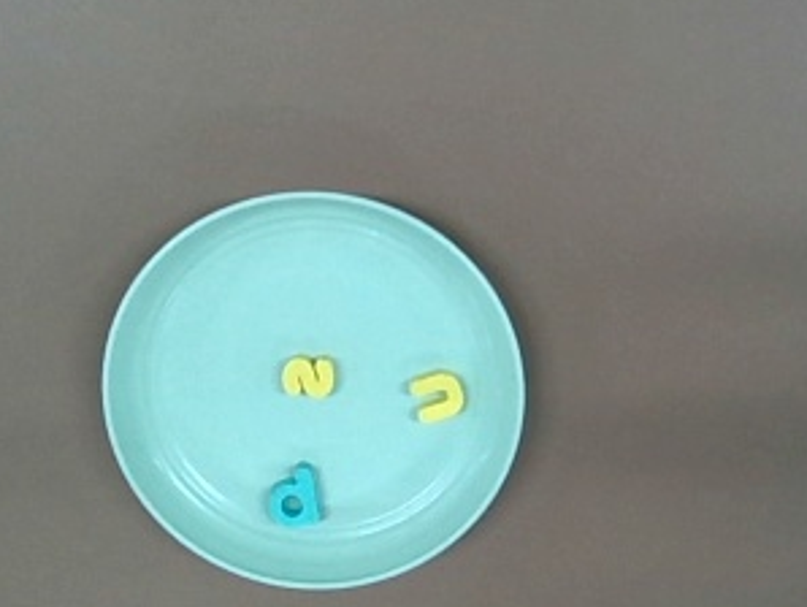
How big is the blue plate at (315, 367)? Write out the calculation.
Actual span ≈ 19.8 cm
Edges: (104, 390), (524, 390)
Apparent span = 524 - 104 = 420 px
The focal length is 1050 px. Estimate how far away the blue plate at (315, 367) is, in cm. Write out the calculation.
Depth = focal length * actual span / apparent span = 1050 * 19.8 / 420 = 49.5 cm
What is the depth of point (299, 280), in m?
0.499
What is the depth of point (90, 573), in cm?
54.4
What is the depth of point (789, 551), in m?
0.545
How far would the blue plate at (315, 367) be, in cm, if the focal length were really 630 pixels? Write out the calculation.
Depth = focal length * actual span / apparent span = 630 * 19.8 / 420 = 29.7 cm
